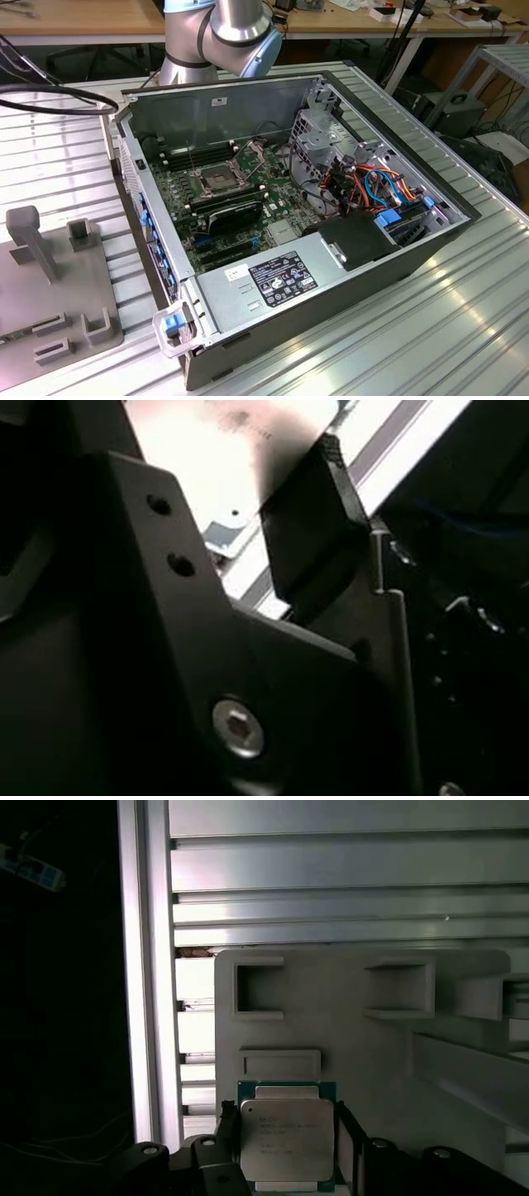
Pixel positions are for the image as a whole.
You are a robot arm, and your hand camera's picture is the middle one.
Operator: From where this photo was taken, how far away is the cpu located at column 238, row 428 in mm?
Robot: approx. 143 millimeters
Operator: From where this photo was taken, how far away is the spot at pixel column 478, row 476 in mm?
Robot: approx. 1256 millimeters
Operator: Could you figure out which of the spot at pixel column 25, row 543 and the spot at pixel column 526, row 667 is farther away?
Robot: the spot at pixel column 526, row 667
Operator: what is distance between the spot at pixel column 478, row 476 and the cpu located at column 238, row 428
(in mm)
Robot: approx. 1190 millimeters
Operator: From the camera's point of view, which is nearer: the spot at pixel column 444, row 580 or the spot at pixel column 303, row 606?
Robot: the spot at pixel column 303, row 606
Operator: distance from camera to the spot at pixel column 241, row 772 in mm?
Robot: approx. 65 millimeters
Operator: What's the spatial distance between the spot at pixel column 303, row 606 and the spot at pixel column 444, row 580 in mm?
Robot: approx. 1308 millimeters
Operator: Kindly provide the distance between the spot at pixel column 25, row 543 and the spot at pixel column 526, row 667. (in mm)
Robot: approx. 86 millimeters
